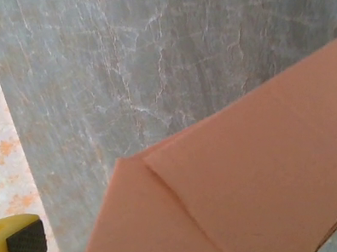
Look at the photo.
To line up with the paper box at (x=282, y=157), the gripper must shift right.
